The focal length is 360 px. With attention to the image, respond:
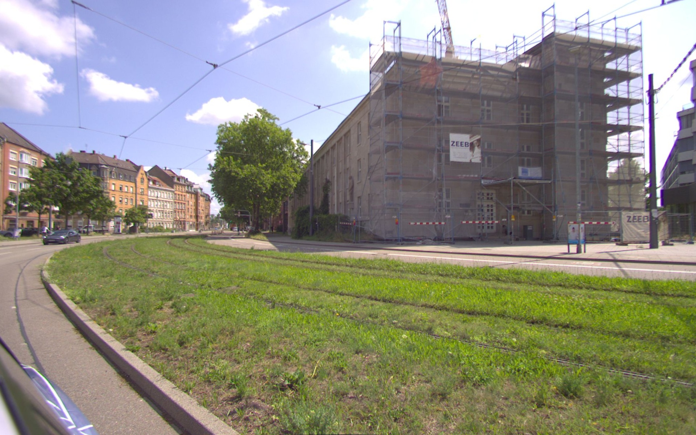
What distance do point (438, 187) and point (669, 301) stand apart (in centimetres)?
2003

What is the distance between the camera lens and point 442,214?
2440 centimetres

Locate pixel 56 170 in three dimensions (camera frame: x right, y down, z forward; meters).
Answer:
(-39.32, -6.04, 49.62)

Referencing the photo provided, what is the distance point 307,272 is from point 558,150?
2269cm

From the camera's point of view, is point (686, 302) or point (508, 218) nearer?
point (686, 302)

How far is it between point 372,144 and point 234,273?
1766 centimetres

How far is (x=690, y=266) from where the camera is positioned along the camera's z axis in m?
11.6

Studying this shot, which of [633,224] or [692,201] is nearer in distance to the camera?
[633,224]

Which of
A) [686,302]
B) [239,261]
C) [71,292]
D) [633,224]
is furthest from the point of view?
[633,224]

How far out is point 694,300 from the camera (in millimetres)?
6464

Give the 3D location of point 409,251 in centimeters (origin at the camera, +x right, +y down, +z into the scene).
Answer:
(354, 182, 1920)

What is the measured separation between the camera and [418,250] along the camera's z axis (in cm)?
1931

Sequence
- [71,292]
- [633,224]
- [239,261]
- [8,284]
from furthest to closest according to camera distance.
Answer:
[633,224] → [239,261] → [8,284] → [71,292]

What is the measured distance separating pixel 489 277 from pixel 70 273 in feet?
40.1

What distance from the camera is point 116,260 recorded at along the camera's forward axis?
16.2m

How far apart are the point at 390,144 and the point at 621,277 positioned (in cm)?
1581

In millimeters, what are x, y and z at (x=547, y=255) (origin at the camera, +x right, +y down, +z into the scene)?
(8507, 1590, 15016)

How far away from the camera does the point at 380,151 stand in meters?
24.2

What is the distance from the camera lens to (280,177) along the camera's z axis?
154ft

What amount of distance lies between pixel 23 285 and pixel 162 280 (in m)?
3.64

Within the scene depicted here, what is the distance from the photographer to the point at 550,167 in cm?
2764

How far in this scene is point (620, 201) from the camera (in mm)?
26568

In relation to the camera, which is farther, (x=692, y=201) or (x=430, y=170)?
(x=692, y=201)
